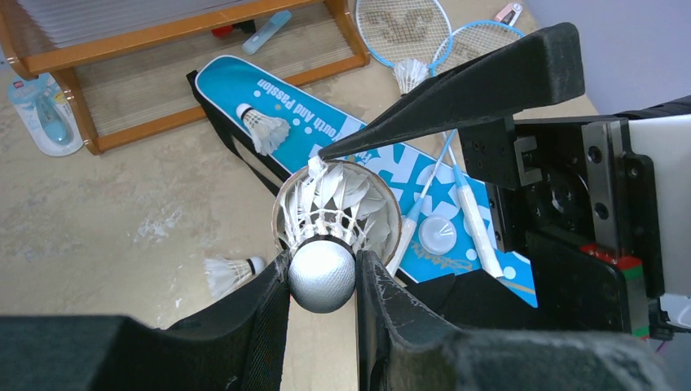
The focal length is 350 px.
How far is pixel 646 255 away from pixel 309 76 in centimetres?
59.6

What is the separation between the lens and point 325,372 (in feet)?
1.68

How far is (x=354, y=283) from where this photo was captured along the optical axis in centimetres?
13.2

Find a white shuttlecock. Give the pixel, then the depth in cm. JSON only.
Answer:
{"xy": [335, 208], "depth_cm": 16.3}

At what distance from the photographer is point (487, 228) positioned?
2.013 ft

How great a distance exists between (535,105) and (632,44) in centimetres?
80.7

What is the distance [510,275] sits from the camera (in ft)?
1.93

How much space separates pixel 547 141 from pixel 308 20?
25.72 inches

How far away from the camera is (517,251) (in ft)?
0.65

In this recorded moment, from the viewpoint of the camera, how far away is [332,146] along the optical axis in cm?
17.9

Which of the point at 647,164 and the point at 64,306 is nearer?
the point at 647,164

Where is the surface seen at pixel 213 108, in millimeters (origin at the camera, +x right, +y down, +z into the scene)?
(-219, -144, 556)

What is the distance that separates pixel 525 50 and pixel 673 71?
78.2cm

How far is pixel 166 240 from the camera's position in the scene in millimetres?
530

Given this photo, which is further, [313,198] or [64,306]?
[64,306]

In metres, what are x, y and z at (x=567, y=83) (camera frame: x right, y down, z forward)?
(0.065, -0.034, 0.103)

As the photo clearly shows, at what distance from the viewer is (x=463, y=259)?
588 mm

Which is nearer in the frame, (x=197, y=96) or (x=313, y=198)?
(x=313, y=198)
